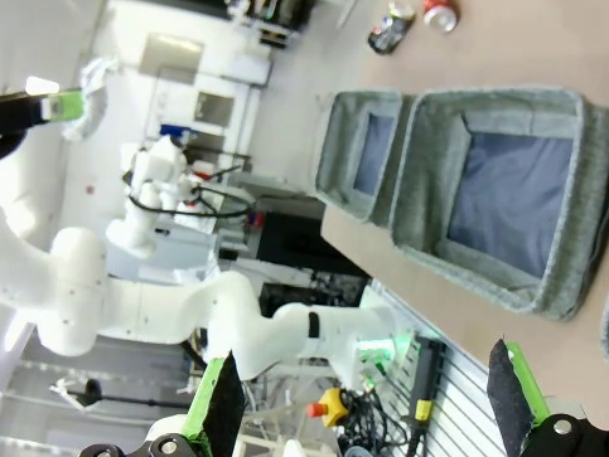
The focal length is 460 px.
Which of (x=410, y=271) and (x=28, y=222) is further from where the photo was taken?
(x=28, y=222)

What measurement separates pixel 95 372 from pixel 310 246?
3.360 meters

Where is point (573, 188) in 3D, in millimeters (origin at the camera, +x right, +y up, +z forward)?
(233, 37, 355)

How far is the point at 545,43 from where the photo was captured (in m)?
0.493

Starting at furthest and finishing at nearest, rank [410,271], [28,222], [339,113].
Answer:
[28,222]
[339,113]
[410,271]

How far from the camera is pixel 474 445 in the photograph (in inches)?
26.82

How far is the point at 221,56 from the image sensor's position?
5.332 metres

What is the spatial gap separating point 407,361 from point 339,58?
135.00 inches

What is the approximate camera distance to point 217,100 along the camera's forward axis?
18.068 feet

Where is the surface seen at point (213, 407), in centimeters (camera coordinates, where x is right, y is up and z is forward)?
(-2.6, -4.9, 11.9)

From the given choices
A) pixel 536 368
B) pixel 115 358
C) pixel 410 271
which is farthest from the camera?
pixel 115 358

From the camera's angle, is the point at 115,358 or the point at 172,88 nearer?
the point at 115,358

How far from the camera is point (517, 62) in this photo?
54.1 centimetres

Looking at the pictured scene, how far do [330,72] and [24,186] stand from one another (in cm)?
317.1

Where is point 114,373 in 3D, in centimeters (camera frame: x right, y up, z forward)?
(-202.0, -150.0, 442.0)

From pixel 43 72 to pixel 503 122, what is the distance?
4.578m

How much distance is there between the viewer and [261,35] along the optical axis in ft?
17.560

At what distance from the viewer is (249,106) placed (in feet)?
18.536

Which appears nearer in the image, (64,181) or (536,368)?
(536,368)

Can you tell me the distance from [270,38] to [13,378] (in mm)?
4797

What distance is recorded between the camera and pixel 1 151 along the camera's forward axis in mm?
325

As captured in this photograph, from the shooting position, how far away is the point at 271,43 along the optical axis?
5474 millimetres

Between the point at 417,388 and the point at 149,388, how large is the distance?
4.294 meters
